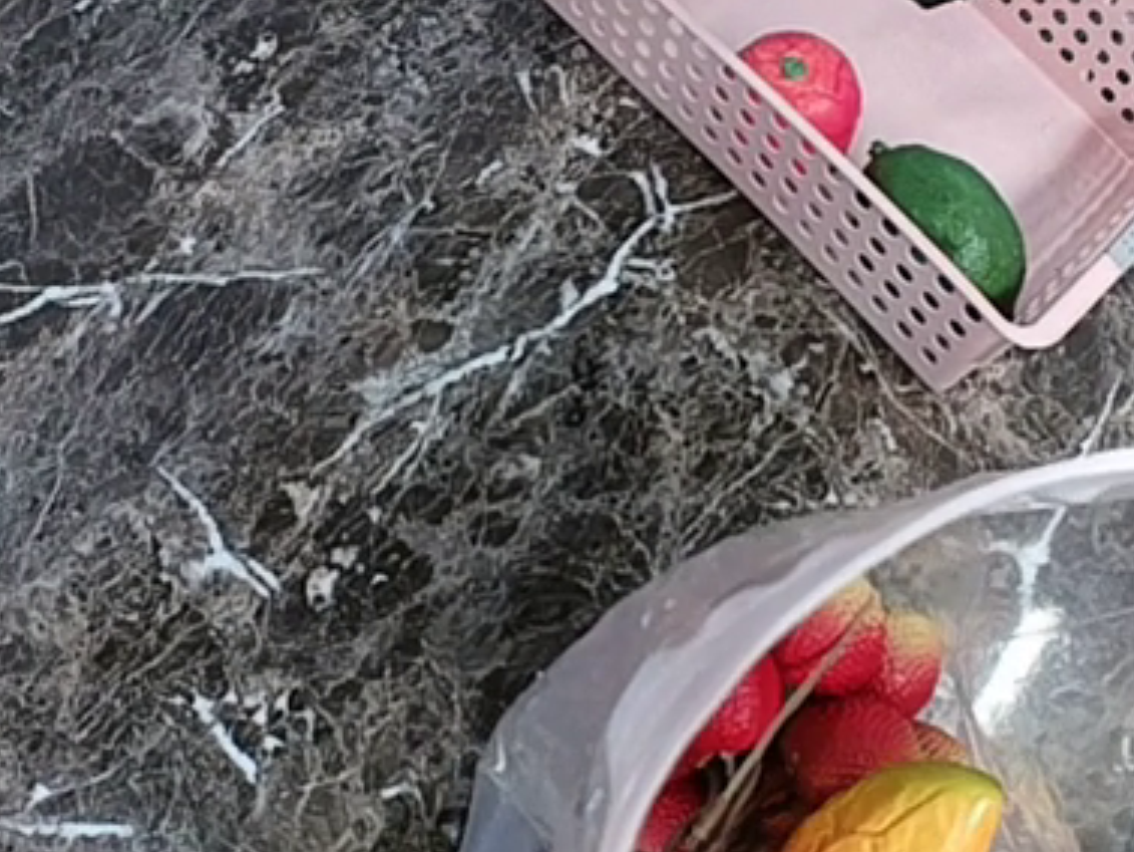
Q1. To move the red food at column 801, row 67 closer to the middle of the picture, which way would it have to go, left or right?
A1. left

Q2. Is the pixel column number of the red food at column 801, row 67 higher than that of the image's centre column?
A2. yes

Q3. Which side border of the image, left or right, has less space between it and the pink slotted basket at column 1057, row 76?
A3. right

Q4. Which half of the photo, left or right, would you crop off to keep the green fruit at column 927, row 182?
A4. left

